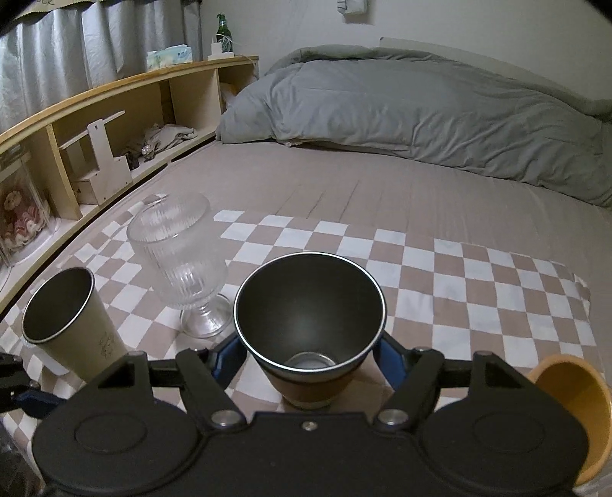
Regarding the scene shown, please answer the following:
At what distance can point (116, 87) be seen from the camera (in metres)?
0.486

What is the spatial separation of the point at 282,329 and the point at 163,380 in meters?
0.098

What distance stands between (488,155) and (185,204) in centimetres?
87.3

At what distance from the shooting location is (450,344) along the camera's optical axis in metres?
0.239

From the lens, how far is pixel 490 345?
232 millimetres

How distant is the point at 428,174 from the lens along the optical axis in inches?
28.33

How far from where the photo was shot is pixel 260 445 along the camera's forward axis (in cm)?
4.8

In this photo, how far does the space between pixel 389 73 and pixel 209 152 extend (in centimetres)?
67.0

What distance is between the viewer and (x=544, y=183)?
674 millimetres

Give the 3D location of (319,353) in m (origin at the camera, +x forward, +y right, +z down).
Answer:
(0.188, 0.005, 0.060)

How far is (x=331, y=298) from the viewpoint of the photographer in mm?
171

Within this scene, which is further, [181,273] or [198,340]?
[198,340]

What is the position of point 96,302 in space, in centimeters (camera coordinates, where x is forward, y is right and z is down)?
(17.1, -16.5, 2.9)

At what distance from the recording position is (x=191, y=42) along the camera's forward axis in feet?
3.198

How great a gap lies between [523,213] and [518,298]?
17.73 inches

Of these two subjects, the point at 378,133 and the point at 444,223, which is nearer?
the point at 444,223

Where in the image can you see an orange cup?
(570, 405)

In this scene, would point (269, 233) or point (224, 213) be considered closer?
point (269, 233)
